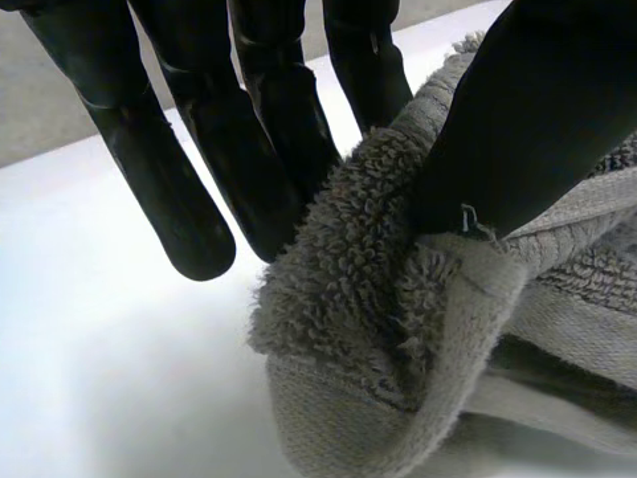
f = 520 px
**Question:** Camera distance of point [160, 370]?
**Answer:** about 8.9 inches

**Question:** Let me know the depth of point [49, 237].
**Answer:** about 14.8 inches

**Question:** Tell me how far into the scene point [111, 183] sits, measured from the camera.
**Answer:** about 17.7 inches

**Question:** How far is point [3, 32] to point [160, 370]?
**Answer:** about 19.7 inches

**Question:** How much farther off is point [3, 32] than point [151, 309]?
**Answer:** about 11.5 inches

